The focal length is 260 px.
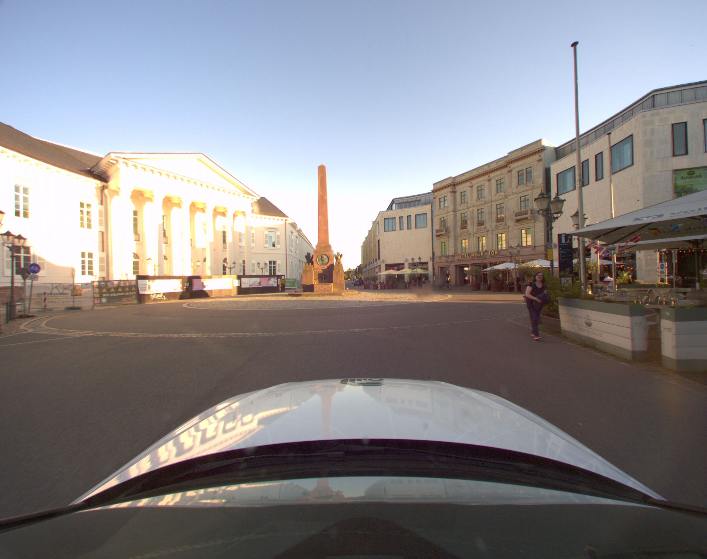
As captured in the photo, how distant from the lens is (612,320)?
5072 mm

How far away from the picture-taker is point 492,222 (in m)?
36.9

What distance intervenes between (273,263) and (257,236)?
5252 mm

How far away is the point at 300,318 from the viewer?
1009 cm

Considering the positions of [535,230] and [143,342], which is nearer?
[143,342]

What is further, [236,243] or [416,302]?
[236,243]

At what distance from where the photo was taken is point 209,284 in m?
31.1

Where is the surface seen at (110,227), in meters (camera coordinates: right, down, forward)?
(-28.10, -5.67, 30.00)

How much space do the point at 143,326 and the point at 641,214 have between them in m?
14.6

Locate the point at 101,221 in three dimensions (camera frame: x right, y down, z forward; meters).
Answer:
(-28.94, -6.23, 29.77)

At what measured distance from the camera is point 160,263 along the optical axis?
1216 inches

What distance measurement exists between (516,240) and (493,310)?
26.9 meters

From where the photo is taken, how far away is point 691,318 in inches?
162

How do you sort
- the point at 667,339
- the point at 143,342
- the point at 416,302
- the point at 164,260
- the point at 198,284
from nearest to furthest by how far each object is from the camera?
the point at 667,339 → the point at 143,342 → the point at 416,302 → the point at 198,284 → the point at 164,260

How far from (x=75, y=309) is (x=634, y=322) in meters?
28.8

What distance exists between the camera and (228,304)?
1746cm

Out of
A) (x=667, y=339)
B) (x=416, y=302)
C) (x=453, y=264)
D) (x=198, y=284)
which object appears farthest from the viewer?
(x=453, y=264)

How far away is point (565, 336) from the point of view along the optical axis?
6503mm

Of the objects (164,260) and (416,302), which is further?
(164,260)

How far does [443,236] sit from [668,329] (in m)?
40.7

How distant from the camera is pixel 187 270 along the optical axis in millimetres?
33334

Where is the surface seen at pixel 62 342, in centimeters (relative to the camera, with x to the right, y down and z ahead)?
(-818, 176, 731)

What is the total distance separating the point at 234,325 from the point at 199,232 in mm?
35240
